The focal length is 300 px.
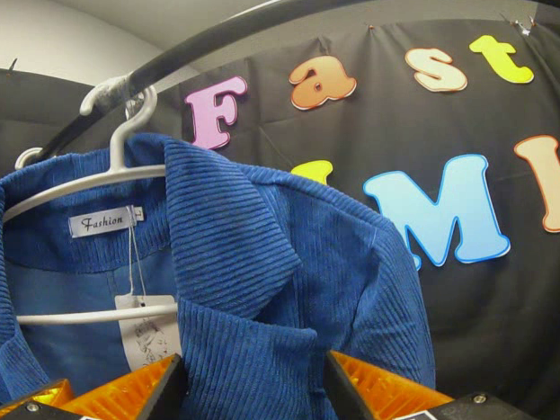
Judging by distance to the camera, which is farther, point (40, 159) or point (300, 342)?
point (40, 159)

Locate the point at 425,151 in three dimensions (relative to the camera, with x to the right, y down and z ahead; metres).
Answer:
(0.399, -0.184, 0.704)

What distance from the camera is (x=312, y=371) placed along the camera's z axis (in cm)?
15.6

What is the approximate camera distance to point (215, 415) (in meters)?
0.112

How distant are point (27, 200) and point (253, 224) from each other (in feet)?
0.503

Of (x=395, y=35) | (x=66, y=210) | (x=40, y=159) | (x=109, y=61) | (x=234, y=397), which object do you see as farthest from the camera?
(x=109, y=61)

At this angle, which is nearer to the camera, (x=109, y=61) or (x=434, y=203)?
(x=434, y=203)

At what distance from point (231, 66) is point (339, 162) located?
65.3cm

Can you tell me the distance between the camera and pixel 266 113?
0.926 m

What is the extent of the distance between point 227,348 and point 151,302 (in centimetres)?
7.1

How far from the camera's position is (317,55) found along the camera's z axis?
89.2cm

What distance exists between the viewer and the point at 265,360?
12.7 cm

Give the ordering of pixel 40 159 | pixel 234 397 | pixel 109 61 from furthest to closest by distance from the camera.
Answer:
pixel 109 61, pixel 40 159, pixel 234 397

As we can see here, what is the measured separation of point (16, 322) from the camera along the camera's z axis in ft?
0.332

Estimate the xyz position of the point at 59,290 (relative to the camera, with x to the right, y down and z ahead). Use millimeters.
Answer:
(-152, 62, 151)

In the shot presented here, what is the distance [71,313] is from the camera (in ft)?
0.487

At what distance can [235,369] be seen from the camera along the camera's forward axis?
0.122 metres

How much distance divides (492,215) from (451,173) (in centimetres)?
16.5

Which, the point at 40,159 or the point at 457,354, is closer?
the point at 40,159

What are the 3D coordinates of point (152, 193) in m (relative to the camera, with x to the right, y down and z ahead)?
(-0.082, -0.013, 0.174)

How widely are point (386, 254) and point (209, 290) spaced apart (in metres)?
0.112

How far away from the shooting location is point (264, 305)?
0.449 feet

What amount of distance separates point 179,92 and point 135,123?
1.100 m
